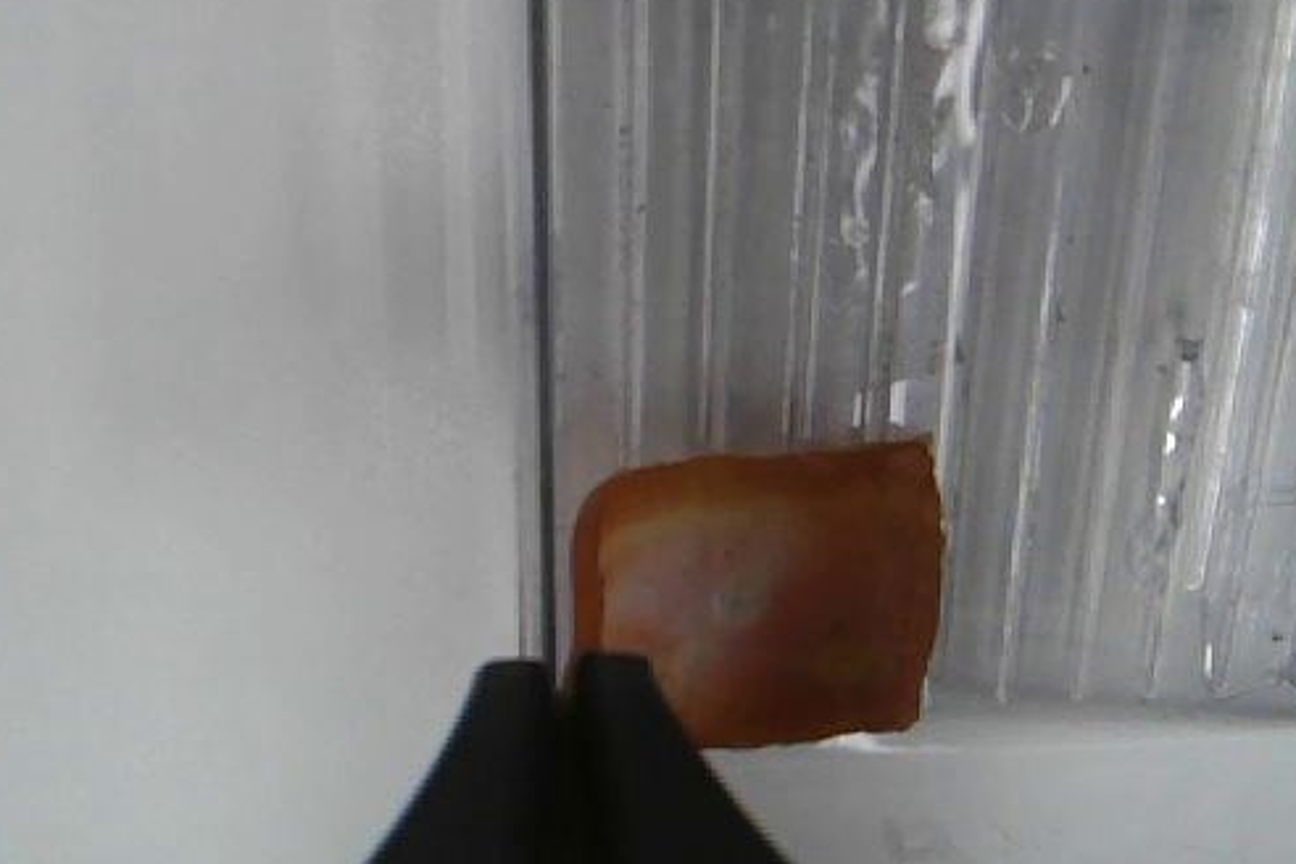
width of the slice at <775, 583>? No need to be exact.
0.05 meters
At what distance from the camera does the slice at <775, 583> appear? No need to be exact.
0.18 meters
